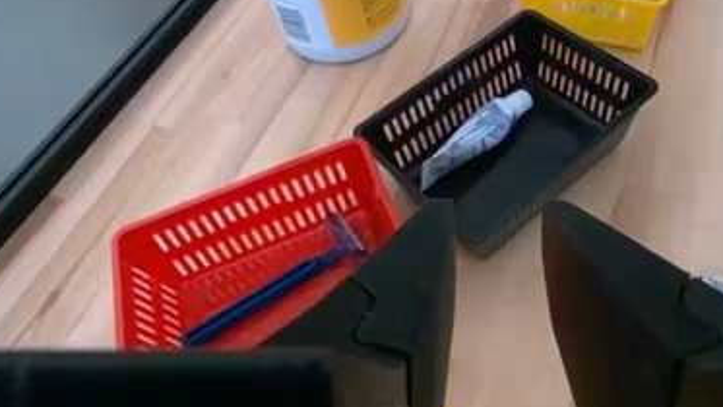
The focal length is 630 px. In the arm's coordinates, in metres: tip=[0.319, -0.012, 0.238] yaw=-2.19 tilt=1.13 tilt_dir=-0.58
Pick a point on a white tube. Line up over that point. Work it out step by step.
White tube: pixel (477, 134)
Spot straight below the gripper: below the image
Gap right in the image ≈ -0.006 m
Gap up in the image ≈ 0.215 m
Image right, in the arm's axes = (cos(yaw), sin(yaw)) = (cos(-2.19), sin(-2.19)) = (-0.580, -0.814)
Image up, in the arm's axes = (-sin(yaw), cos(yaw)) = (0.814, -0.580)
Move = gap right × image right + gap up × image up = -0.006 × (-0.580, -0.814) + 0.215 × (0.814, -0.580) = (0.178, -0.120) m
New position = tip + move = (0.319, -0.012) + (0.178, -0.120) = (0.497, -0.132) m
Distance to move = √(0.178² + (-0.120)²) = 0.215 m
Lined up already (within 0.02 m)? 0.215 ≥ 0.02, so no
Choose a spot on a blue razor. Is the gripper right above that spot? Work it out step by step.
Blue razor: pixel (278, 289)
Spot straight below the gripper: below the image
Gap right in the image ≈ -0.128 m
Gap up in the image ≈ 0.126 m
Image right, in the arm's axes = (cos(yaw), sin(yaw)) = (cos(-2.19), sin(-2.19)) = (-0.580, -0.814)
Image up, in the arm's axes = (-sin(yaw), cos(yaw)) = (0.814, -0.580)
Move = gap right × image right + gap up × image up = -0.128 × (-0.580, -0.814) + 0.126 × (0.814, -0.580) = (0.177, 0.031) m
New position = tip + move = (0.319, -0.012) + (0.177, 0.031) = (0.496, 0.019) m
Distance to move = √(0.177² + 0.031²) = 0.180 m
Lined up (within 0.02 m)? 0.180 ≥ 0.02, so no
